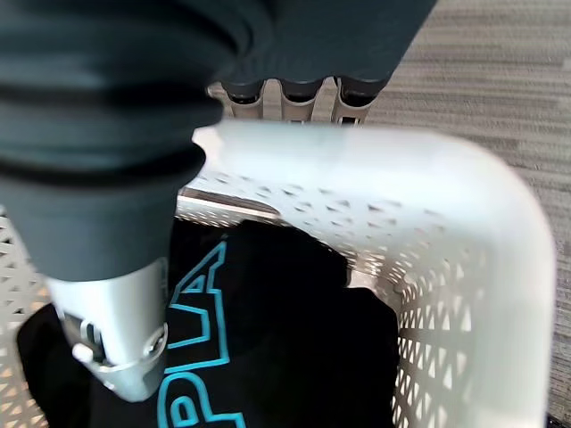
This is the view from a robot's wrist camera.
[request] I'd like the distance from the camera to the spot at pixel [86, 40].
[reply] 1.4 in
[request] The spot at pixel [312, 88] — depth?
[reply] 4.5 in
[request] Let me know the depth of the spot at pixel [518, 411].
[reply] 2.5 in
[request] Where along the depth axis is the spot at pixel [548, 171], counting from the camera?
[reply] 18.8 in
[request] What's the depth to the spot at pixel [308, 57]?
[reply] 3.1 in
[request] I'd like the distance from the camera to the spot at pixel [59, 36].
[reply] 1.4 in
